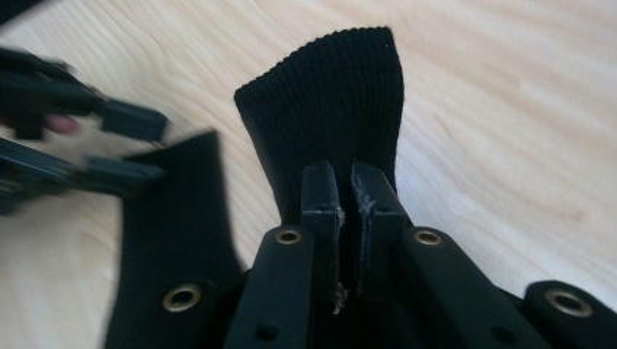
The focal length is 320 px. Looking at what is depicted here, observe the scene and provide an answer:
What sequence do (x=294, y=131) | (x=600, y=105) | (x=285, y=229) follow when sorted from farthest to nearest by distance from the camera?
(x=600, y=105), (x=294, y=131), (x=285, y=229)

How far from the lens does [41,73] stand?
0.621ft

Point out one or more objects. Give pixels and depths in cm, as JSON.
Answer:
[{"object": "sock", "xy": [328, 93], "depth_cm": 11.4}]

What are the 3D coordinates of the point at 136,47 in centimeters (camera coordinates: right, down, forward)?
(-15.6, -11.5, 28.5)

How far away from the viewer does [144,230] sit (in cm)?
20.2

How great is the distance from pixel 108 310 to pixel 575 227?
265 millimetres

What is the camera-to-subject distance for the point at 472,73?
221 mm

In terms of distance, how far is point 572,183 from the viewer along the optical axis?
0.585 feet

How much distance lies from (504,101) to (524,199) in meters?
0.070

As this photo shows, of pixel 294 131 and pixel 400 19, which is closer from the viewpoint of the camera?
pixel 294 131

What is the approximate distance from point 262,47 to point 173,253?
17.4 cm

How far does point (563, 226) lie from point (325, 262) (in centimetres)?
16.1

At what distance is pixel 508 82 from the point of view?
21.4 cm

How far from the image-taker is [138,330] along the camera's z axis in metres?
0.051

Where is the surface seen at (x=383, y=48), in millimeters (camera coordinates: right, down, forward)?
(27, -45, 113)

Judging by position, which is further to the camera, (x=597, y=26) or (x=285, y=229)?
(x=597, y=26)

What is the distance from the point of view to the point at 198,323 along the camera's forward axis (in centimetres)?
5.2

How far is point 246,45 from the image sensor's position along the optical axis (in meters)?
0.265
